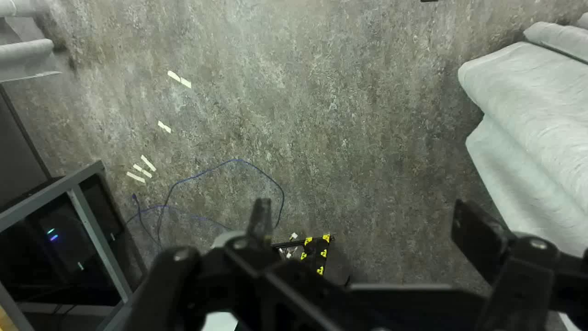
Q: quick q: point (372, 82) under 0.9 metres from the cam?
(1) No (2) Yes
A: 1
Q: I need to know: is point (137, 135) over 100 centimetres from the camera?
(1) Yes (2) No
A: 1
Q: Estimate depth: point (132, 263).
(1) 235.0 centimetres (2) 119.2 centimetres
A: 1
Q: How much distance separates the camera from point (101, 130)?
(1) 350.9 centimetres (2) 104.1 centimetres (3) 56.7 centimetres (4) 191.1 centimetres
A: 4
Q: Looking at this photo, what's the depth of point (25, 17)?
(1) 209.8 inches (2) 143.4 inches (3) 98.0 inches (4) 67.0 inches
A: 4
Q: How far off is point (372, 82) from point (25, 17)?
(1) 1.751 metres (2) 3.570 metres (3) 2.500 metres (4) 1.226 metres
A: 1
